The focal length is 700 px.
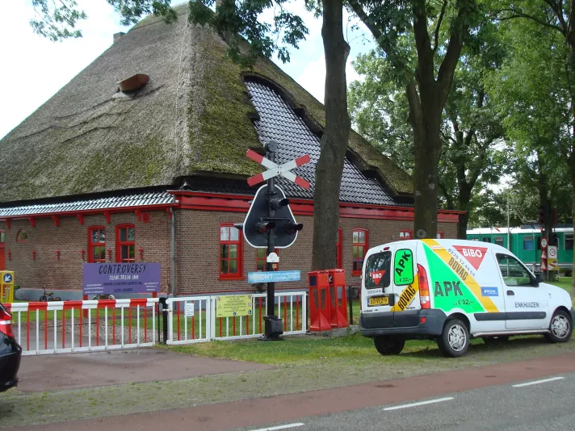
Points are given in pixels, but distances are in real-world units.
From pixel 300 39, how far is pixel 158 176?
741cm

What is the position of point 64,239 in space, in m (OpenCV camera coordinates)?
(-8.22, 0.88, 25.85)

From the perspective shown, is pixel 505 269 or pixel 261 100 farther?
pixel 261 100

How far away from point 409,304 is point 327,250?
4.22m

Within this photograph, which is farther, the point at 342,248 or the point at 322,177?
the point at 342,248

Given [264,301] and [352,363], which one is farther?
[264,301]

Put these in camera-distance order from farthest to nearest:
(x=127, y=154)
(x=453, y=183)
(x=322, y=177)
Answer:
(x=453, y=183) → (x=127, y=154) → (x=322, y=177)

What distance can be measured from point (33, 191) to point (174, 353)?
16.8 meters

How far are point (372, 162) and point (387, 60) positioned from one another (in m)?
13.5

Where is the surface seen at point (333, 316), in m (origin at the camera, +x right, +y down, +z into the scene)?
(1.03, 2.24, 15.39)

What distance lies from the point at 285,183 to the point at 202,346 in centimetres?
1234

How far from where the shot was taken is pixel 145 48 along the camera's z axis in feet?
105

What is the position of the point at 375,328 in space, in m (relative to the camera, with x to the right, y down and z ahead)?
(1.57, 2.03, 12.44)

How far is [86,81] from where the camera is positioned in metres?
34.1

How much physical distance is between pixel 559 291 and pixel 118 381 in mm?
8729

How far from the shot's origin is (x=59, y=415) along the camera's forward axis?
26.0 feet

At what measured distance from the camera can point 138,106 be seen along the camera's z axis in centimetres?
2728

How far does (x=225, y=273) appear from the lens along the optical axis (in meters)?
23.3

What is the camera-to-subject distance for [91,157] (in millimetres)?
26464

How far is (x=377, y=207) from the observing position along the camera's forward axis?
2804 cm

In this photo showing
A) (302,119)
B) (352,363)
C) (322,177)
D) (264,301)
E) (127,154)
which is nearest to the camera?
(352,363)

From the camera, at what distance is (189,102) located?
24.8 metres

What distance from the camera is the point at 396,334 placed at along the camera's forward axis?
1207cm
